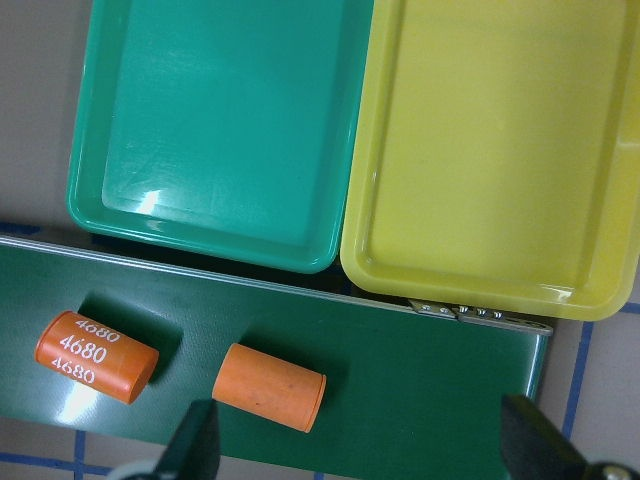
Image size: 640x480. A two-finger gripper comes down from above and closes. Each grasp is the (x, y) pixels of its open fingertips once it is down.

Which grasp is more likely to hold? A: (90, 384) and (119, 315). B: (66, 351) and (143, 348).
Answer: A

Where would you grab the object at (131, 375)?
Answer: [[81, 389], [109, 302]]

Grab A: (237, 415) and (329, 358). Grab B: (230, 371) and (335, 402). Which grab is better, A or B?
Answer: A

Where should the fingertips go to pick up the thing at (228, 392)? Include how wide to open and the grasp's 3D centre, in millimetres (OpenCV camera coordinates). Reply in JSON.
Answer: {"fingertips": [[258, 419], [284, 344]], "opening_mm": 67, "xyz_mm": [-42, 116, 381]}

